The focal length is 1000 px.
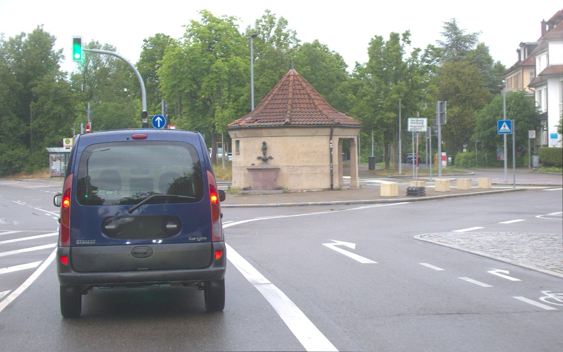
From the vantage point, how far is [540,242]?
19.4 meters

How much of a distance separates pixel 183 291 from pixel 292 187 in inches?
1149

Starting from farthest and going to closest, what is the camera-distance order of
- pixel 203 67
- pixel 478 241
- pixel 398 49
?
pixel 203 67
pixel 398 49
pixel 478 241

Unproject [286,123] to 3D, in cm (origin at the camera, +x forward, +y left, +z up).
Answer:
(3859, -24, 185)

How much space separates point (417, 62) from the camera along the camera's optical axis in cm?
6476

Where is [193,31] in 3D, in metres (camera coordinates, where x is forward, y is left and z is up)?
(72.94, 6.21, 10.17)

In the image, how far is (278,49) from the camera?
220 feet

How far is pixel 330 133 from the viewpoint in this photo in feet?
127

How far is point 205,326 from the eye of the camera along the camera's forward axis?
9165mm

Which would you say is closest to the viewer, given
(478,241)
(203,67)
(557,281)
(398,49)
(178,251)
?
(178,251)

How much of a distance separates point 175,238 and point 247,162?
31.3 meters

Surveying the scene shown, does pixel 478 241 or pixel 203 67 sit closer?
pixel 478 241

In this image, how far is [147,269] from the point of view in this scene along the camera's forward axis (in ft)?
29.6

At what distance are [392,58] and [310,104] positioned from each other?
26.1 metres

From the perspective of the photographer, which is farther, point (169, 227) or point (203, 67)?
point (203, 67)

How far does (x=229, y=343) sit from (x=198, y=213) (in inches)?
49.8

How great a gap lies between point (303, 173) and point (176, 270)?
29596 mm

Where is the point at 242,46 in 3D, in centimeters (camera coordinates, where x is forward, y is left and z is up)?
(7289, 269, 907)

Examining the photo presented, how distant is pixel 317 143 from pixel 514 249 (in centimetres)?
2109

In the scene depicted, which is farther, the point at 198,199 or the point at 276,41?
the point at 276,41

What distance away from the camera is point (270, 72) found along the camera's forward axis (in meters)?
67.0

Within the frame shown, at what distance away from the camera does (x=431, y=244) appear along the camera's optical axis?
18850 mm

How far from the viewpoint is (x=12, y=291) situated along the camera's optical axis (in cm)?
1235
